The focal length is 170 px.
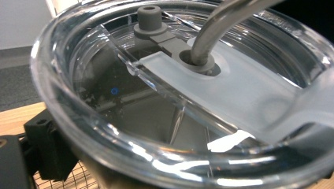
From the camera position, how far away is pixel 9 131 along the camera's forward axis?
0.27 metres

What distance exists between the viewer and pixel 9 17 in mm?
1138

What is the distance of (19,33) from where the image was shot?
48.02 inches

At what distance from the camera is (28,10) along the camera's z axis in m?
1.18

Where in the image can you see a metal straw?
(220,24)

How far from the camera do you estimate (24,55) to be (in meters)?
1.29

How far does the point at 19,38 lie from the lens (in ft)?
4.06

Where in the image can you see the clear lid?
(79,130)
